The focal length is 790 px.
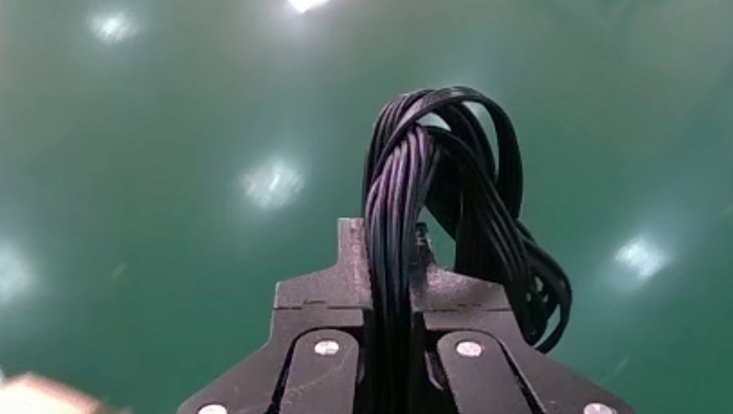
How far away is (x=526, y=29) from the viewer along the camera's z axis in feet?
10.269

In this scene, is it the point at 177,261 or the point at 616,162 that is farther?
the point at 616,162

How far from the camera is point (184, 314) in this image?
165.2 centimetres

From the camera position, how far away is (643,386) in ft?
6.265

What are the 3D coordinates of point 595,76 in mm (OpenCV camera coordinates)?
(853, -487, 3010)

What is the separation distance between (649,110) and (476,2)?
2.601 ft

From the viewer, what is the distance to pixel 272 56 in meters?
2.467

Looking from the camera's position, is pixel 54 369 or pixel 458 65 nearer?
pixel 54 369

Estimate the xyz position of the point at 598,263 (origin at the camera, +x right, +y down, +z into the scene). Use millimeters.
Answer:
(639, 159, 2197)

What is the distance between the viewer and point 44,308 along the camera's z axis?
1555mm

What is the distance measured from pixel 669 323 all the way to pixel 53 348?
154.1 cm

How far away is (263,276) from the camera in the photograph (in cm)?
180.0

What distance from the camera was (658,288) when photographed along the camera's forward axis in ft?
7.203

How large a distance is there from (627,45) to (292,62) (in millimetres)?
1545

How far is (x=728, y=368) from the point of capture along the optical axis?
204.4 cm

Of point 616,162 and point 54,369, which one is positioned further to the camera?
point 616,162

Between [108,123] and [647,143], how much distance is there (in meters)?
1.796
